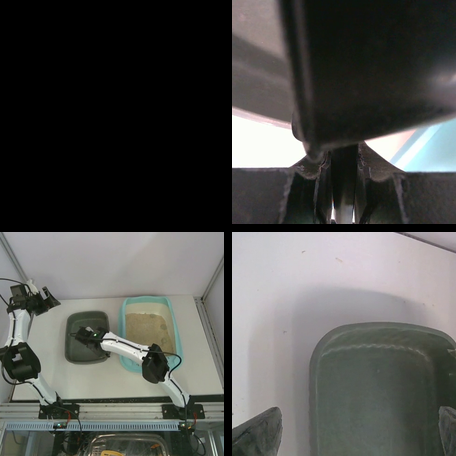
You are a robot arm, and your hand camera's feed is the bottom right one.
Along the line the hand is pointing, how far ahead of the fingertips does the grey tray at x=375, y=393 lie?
I'd say 16.7 centimeters.
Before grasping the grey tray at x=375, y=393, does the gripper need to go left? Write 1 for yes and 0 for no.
0
